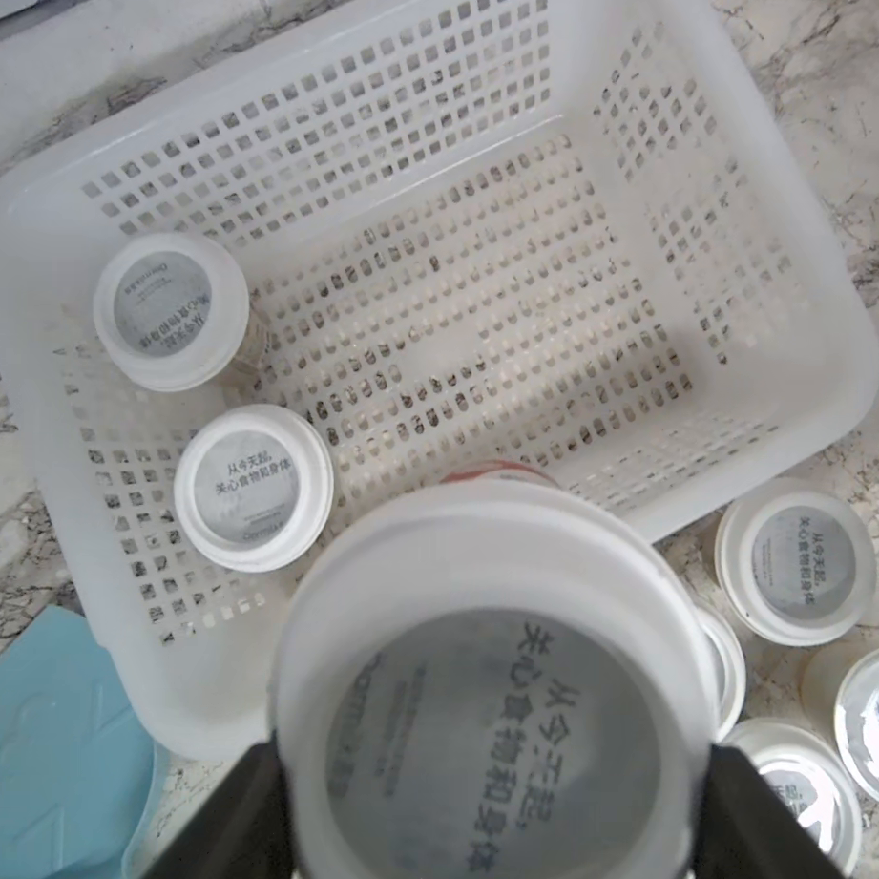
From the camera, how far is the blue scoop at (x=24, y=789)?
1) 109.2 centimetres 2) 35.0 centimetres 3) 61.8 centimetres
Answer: 2) 35.0 centimetres
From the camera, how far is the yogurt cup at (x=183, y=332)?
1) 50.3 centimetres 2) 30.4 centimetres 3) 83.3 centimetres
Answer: 2) 30.4 centimetres
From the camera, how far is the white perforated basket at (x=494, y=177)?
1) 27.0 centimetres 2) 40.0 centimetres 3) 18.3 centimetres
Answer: 2) 40.0 centimetres
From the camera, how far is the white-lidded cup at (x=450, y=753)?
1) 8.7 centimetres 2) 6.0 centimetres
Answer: 1) 8.7 centimetres
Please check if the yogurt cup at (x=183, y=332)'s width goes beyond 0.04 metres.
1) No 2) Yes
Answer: 2) Yes
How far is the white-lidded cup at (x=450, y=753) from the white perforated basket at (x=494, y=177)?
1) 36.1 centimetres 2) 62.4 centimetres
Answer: 1) 36.1 centimetres
